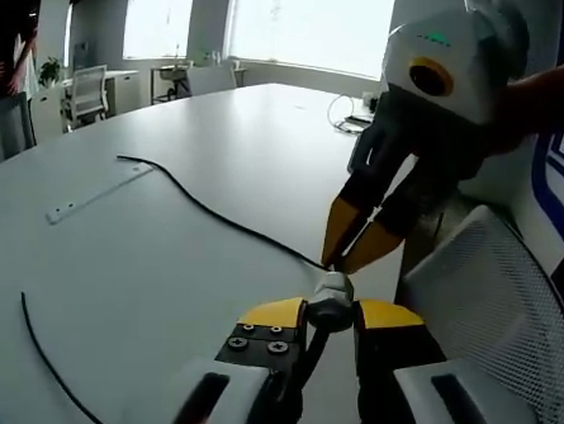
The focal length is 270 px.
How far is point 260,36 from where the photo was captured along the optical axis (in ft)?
7.73

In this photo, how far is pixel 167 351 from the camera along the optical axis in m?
0.25

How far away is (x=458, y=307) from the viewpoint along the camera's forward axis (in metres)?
0.23

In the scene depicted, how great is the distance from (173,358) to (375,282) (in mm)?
286

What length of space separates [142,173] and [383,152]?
0.58 m

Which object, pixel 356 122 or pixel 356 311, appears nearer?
pixel 356 311

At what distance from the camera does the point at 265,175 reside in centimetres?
61.7

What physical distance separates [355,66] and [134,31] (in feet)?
12.08

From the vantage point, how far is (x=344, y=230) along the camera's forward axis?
0.17 m

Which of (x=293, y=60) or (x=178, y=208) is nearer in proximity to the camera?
(x=178, y=208)

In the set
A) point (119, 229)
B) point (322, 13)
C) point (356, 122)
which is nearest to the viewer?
point (119, 229)

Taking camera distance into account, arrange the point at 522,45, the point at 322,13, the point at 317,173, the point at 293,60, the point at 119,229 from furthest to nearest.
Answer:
the point at 293,60 → the point at 322,13 → the point at 317,173 → the point at 119,229 → the point at 522,45

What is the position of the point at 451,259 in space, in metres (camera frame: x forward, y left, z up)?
(0.274, -0.201, -0.064)

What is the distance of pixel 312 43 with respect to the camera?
2.16 metres

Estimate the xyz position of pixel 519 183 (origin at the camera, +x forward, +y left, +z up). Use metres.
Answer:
(1.632, -2.026, 0.186)

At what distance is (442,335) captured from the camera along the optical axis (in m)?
0.23

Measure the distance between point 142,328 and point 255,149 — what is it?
586 mm

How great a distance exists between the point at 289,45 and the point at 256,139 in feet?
6.60

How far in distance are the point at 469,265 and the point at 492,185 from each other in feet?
7.67

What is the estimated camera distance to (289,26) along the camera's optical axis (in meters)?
2.17

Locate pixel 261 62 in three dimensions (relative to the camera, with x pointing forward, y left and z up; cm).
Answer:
(246.6, 26.1, 152.1)

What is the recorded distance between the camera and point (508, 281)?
0.589ft

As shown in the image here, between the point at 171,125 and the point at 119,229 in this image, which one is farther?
the point at 171,125
